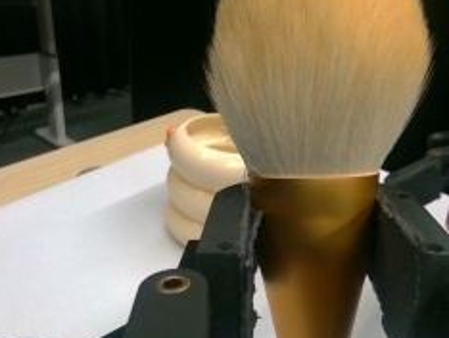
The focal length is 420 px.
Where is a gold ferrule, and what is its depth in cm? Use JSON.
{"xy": [315, 208], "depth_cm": 8.4}
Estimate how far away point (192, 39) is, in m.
1.399
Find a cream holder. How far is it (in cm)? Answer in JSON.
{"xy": [208, 168], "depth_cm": 31.3}
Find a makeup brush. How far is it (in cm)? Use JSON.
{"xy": [321, 47], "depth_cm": 7.6}
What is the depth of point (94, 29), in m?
2.093
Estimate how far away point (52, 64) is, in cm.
165.4
